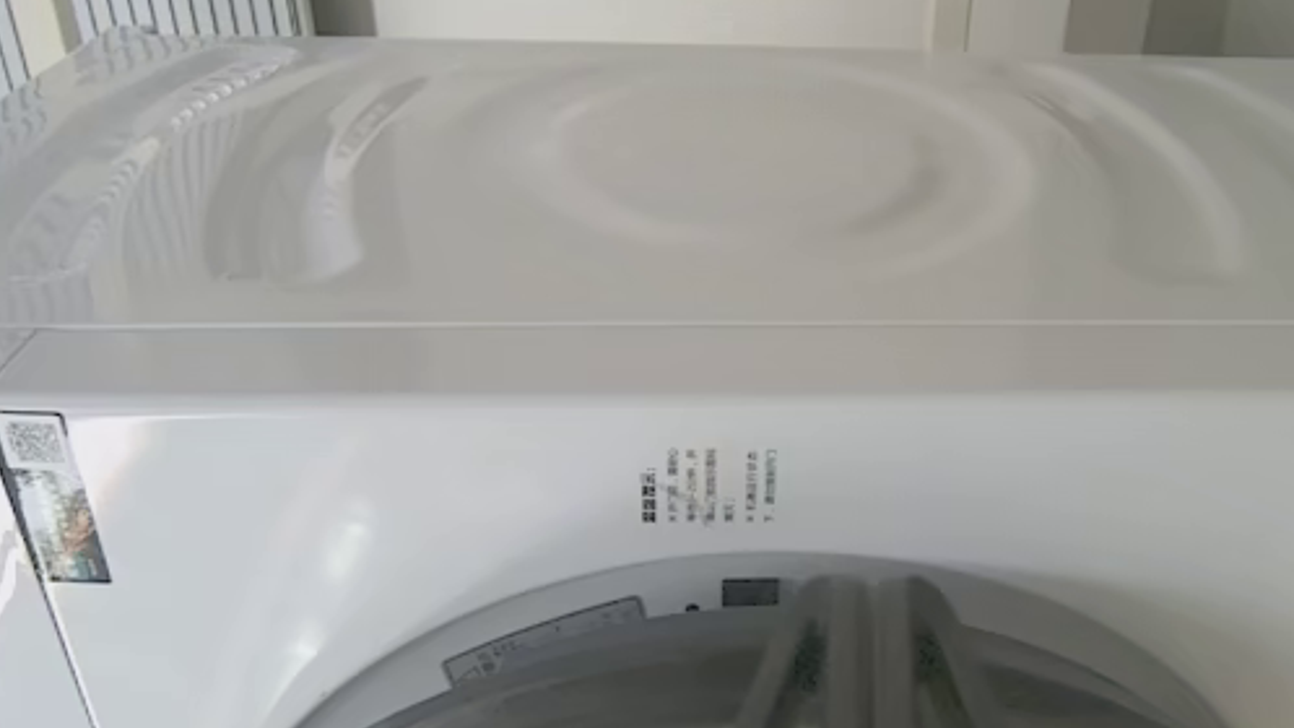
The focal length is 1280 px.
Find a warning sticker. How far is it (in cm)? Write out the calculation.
Pixel: (715, 479)
Edge pixels: (637, 484), (778, 484)
Apparent span = 778 - 637 = 141 px
Physical span ~ 4.9 cm
Depth = focal length * physical span / apparent span = 1280 * 4.9 / 141 = 44.5 cm
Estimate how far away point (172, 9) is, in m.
1.304
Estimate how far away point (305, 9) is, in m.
1.320
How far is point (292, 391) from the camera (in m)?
0.425
